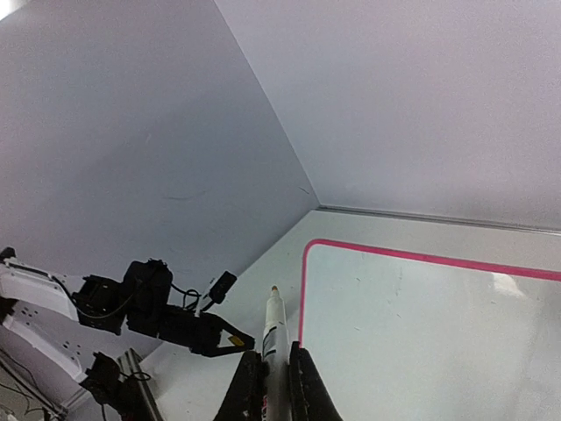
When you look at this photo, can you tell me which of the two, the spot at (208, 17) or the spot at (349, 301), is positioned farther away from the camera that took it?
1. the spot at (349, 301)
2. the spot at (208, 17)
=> 2. the spot at (208, 17)
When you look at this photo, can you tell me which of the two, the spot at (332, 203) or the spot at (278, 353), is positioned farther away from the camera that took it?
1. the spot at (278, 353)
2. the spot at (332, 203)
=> 2. the spot at (332, 203)
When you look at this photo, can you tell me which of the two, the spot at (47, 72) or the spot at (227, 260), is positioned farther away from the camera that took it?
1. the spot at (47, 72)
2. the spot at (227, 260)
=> 2. the spot at (227, 260)
